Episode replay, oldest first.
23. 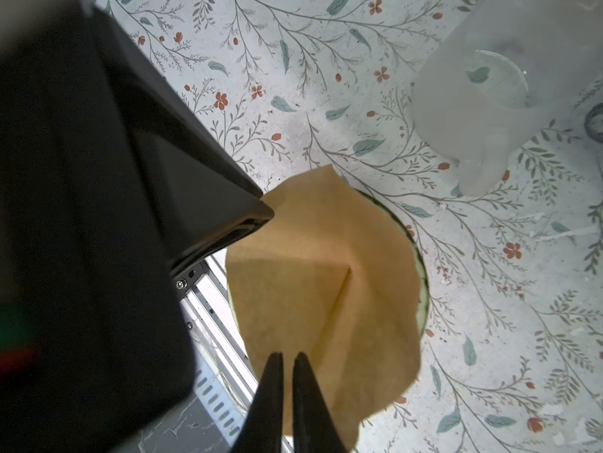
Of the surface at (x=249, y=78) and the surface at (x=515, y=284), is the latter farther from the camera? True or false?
False

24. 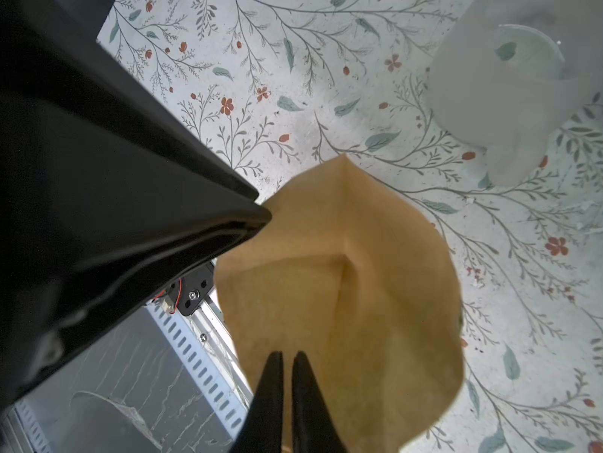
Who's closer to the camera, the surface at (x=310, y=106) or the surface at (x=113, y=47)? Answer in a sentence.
The surface at (x=310, y=106) is closer.

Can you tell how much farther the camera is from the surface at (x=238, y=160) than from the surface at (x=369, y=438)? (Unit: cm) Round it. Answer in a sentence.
That's about 20 cm.

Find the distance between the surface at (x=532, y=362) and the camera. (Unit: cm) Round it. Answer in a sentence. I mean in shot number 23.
I'd say 23 cm.

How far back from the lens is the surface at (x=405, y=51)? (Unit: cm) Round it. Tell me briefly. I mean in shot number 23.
Around 25 cm.

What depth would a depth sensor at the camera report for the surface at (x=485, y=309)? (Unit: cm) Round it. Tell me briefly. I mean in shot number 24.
About 22 cm.

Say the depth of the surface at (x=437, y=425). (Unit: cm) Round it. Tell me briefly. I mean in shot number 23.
Depth: 26 cm.

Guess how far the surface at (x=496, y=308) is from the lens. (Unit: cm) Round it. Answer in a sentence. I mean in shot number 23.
I'd say 24 cm.

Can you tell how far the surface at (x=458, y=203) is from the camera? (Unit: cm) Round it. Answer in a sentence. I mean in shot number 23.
The depth is 24 cm.

